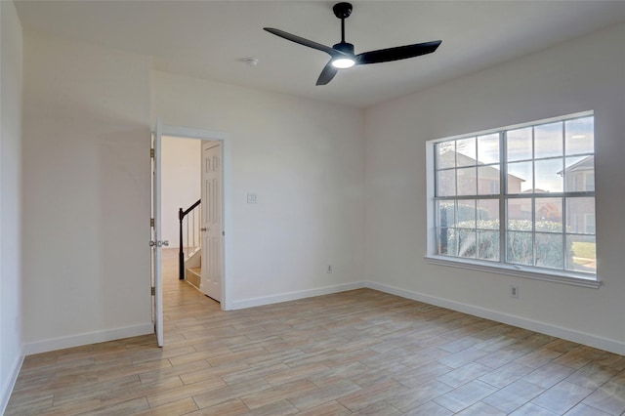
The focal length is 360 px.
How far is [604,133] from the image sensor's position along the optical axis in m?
3.11

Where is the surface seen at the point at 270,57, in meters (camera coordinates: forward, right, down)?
(3.62, -0.42, -1.53)

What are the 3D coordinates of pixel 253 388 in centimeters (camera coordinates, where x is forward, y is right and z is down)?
(250, -41, 126)

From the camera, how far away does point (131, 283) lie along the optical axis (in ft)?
11.6

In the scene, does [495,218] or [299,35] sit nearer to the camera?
[299,35]

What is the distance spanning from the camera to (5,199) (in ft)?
8.00

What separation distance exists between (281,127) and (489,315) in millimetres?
3393

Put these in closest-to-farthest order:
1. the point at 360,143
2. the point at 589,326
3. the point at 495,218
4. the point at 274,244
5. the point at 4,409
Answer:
the point at 4,409 → the point at 589,326 → the point at 495,218 → the point at 274,244 → the point at 360,143

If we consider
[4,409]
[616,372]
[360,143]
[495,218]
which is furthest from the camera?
[360,143]

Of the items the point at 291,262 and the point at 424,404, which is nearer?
the point at 424,404

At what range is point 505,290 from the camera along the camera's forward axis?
12.5ft

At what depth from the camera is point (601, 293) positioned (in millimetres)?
3109

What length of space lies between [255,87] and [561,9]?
3170 mm

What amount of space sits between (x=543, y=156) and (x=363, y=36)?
7.12 ft

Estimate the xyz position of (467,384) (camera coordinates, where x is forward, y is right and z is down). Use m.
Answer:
(2.54, 1.10, 1.25)

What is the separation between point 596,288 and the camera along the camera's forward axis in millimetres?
3131

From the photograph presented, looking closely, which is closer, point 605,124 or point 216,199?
point 605,124

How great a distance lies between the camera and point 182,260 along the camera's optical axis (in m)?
6.41

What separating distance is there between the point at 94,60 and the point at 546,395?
15.0ft

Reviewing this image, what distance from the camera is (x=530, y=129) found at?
3730 millimetres

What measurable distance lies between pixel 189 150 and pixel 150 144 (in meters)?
7.19

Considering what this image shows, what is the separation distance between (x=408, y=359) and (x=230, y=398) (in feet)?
4.78

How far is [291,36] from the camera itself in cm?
234
